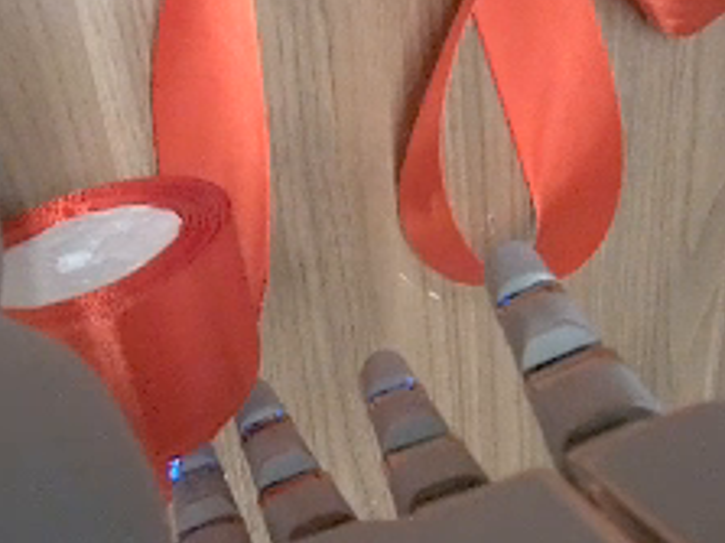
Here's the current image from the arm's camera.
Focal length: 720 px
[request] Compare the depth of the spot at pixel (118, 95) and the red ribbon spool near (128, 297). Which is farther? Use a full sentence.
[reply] Between the spot at pixel (118, 95) and the red ribbon spool near (128, 297), the object deeper in the scene is the spot at pixel (118, 95).
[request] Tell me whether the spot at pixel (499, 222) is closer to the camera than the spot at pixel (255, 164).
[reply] no
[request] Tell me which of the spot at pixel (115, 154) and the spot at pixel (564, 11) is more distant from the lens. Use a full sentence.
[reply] From the camera's viewpoint, the farther of the spot at pixel (115, 154) and the spot at pixel (564, 11) is the spot at pixel (564, 11).
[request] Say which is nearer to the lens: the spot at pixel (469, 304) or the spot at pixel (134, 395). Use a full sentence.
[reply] For the spot at pixel (469, 304) versus the spot at pixel (134, 395), closer to the camera is the spot at pixel (134, 395).
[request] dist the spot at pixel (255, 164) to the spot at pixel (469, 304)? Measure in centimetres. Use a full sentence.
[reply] The vector from the spot at pixel (255, 164) to the spot at pixel (469, 304) has a length of 12 cm.
